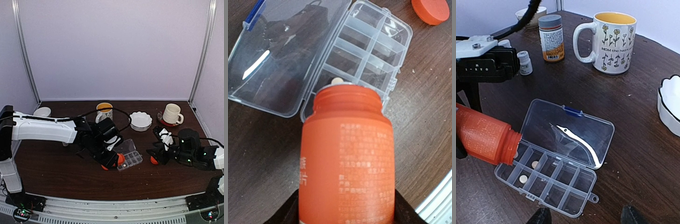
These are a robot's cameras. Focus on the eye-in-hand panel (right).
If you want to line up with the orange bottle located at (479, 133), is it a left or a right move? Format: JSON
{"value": "left"}

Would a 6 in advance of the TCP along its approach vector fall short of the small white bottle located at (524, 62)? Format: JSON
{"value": true}

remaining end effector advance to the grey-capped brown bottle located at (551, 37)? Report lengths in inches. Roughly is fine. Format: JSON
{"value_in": 13}

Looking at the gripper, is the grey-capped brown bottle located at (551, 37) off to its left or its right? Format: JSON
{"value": "left"}

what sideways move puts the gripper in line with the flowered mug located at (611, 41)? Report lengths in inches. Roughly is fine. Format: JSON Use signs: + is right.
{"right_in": 2}

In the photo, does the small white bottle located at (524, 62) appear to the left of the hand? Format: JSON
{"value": true}

